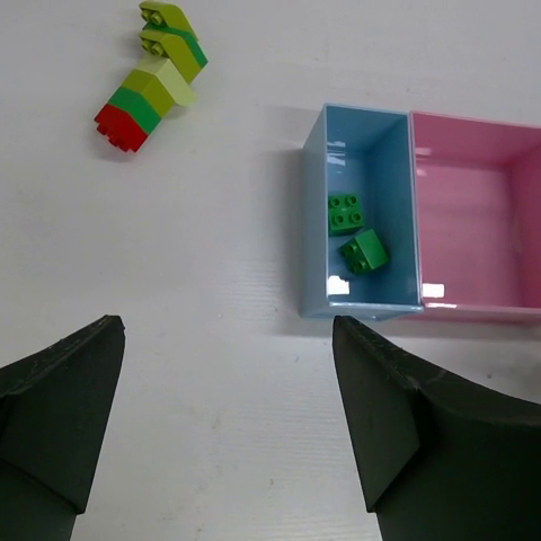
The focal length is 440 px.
Taking the green brick located at (x=345, y=211) as zero, is the gripper's sideways error toward the camera's right or left?
Answer:
left
If the gripper's lateral error is its position minus the green brick located at (x=345, y=211)'s, with leftward positive in the camera view, is that error negative or positive?
Answer:
positive
